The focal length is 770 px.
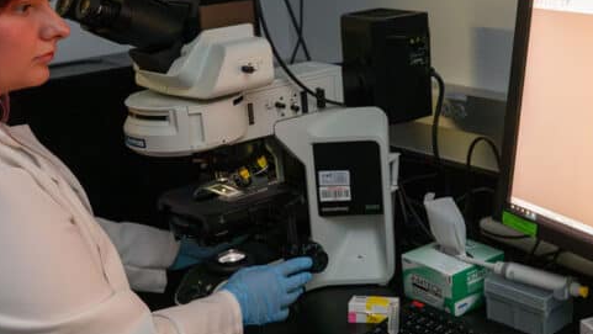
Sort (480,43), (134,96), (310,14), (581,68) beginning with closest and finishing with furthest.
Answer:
(581,68) < (134,96) < (480,43) < (310,14)

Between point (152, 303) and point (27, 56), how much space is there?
1.79 feet

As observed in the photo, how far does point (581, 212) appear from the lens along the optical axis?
3.34 feet

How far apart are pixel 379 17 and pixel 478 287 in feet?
1.89

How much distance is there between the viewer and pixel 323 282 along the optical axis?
1.33m

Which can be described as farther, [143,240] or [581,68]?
[143,240]

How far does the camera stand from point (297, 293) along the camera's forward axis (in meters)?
1.21

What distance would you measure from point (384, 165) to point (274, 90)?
0.74 feet

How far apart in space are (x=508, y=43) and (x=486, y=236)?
38 cm

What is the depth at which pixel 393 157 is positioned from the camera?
1360 mm

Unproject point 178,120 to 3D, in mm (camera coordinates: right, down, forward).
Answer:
(-176, -72, 1197)

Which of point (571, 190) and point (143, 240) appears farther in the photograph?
point (143, 240)

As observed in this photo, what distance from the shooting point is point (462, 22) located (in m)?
1.56

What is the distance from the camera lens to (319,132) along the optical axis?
51.0 inches

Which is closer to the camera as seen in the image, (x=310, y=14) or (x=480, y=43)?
(x=480, y=43)

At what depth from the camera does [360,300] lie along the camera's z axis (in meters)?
1.21

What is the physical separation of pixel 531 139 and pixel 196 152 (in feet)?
1.74

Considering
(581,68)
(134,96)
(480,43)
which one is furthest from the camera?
(480,43)

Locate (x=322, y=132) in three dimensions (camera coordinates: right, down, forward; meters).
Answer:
(0.05, -0.06, 1.30)

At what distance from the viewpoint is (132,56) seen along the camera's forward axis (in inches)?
49.1

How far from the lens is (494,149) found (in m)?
1.46

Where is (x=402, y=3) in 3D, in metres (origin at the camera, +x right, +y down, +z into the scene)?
(0.24, -0.37, 1.70)

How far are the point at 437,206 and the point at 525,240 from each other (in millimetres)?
217
